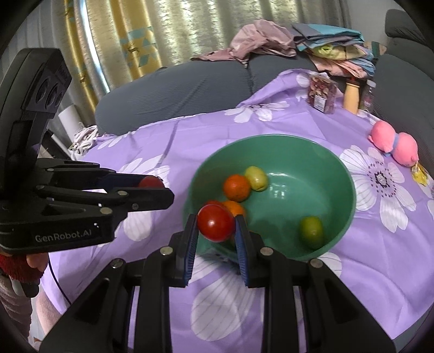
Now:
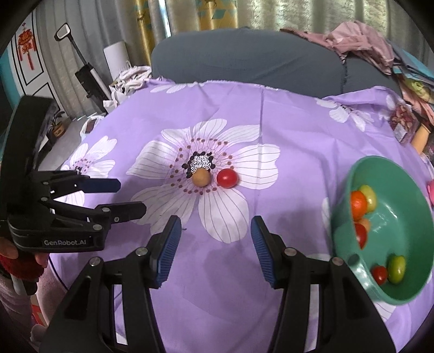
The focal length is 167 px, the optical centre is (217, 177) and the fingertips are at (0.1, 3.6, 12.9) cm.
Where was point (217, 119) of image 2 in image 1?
[136, 159]
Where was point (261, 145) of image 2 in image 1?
[157, 169]
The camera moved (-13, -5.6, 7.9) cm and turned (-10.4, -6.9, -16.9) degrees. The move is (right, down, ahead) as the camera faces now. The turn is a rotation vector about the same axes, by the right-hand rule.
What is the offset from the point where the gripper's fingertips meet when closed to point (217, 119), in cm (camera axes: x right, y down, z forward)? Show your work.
Match in image 1: (136, 159)
Lens distortion: too large to triangulate
Estimated depth ≈ 32.9 cm
Right of the camera ≈ -0.1 cm
Down from the camera ≈ -11.9 cm
From the fingertips = (right, down, depth) − fingertips = (-0.1, -11.9, 32.9) − (0.1, 3.6, 12.9) = (-0.2, -15.5, 20.0) cm
Between the fingers? no
